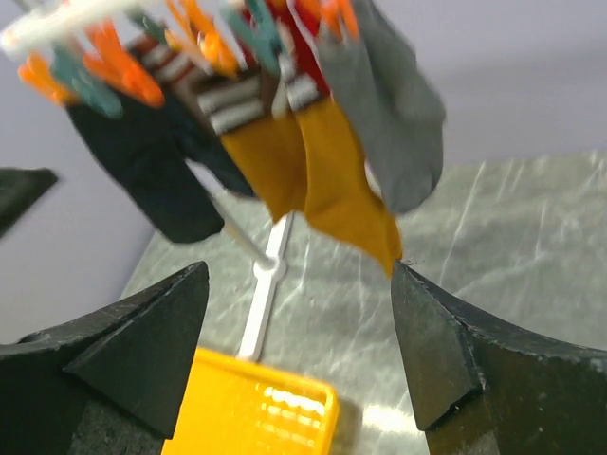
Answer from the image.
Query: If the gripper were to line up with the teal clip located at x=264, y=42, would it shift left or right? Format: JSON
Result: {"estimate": "left"}
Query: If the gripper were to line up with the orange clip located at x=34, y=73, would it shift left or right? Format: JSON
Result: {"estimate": "left"}
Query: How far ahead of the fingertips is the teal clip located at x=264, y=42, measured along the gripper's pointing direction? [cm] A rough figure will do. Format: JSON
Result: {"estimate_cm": 17}
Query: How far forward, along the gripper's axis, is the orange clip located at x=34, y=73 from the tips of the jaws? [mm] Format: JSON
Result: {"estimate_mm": 222}
